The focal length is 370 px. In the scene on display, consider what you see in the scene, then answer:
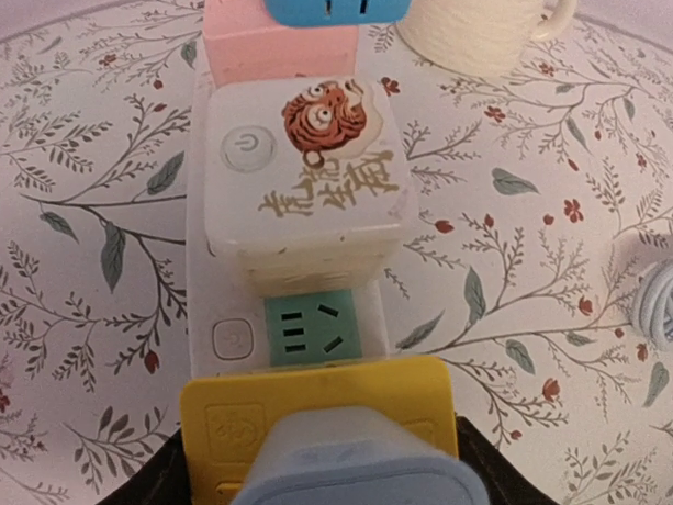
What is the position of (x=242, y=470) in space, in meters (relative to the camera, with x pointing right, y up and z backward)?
(-0.019, -0.045, -0.066)

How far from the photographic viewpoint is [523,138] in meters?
0.22

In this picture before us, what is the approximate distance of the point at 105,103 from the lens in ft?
0.69

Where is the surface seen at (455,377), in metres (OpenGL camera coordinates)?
(0.056, -0.059, -0.165)

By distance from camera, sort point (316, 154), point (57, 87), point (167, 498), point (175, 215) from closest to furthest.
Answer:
1. point (167, 498)
2. point (316, 154)
3. point (175, 215)
4. point (57, 87)

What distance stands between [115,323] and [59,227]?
73 millimetres

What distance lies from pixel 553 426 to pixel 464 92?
8.28 inches

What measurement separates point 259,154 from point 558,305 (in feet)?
0.57

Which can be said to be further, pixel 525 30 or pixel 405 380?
pixel 525 30

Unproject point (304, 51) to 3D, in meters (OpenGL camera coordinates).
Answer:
(-0.011, 0.074, -0.123)

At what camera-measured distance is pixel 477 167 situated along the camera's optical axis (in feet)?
0.68

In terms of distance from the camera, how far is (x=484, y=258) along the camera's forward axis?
18.6 cm

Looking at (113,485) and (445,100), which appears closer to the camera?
(113,485)

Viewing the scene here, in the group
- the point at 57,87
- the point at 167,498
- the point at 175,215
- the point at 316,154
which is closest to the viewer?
the point at 167,498

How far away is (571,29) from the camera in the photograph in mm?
278

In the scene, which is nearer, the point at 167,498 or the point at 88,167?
the point at 167,498

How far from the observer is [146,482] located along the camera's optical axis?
0.06 meters

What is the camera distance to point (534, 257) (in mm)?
188

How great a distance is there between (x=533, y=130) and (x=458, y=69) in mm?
65

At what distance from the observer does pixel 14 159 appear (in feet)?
0.63

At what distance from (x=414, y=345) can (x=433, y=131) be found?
12.6 cm

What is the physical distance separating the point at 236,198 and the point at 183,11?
0.27 meters

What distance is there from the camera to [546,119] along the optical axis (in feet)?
0.74
